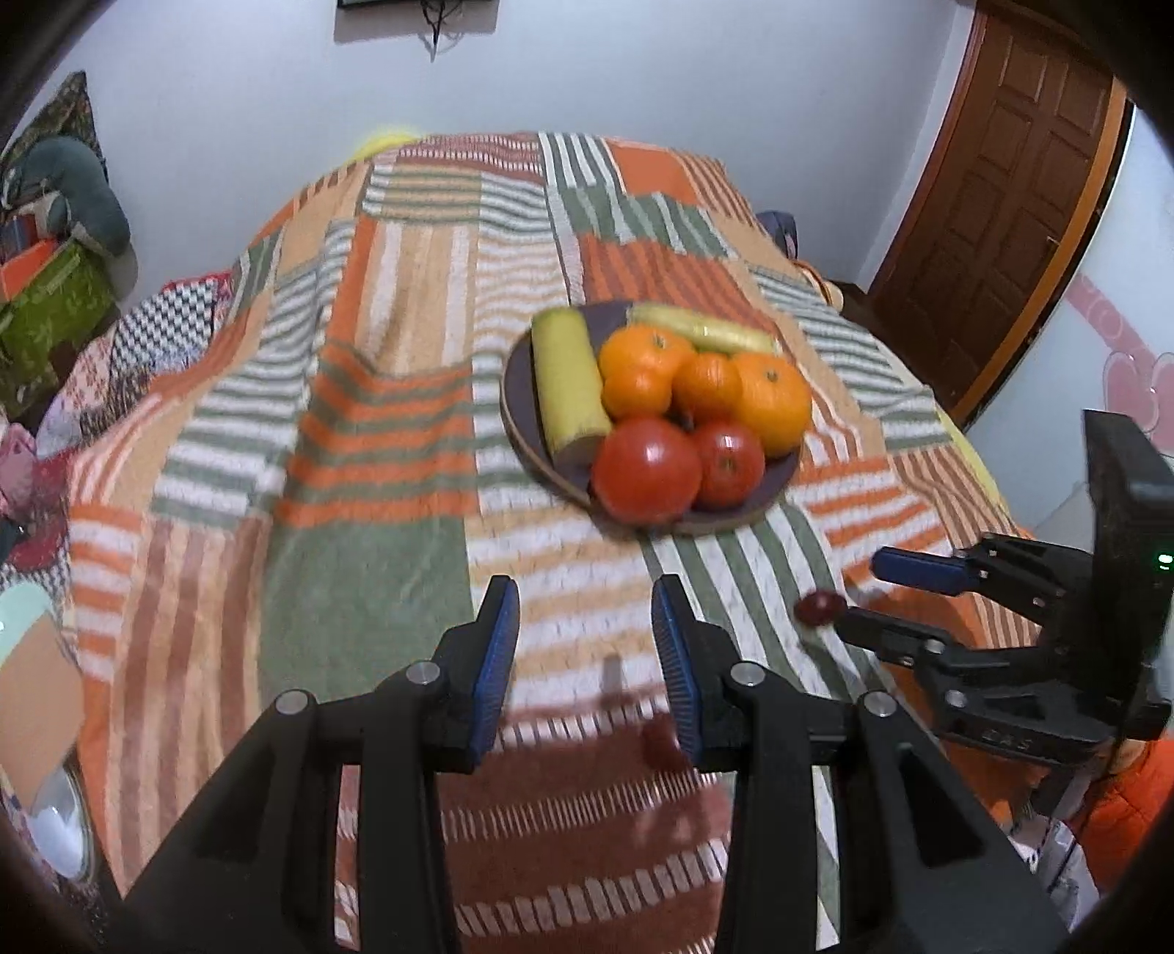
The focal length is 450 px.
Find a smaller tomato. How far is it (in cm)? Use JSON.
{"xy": [727, 445], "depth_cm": 21.5}
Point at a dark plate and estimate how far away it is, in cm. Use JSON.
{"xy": [519, 395], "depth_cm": 25.3}
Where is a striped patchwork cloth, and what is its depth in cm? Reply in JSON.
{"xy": [315, 498], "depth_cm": 20.6}
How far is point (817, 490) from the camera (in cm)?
25.8
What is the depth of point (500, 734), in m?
0.15
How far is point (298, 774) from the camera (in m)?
0.05
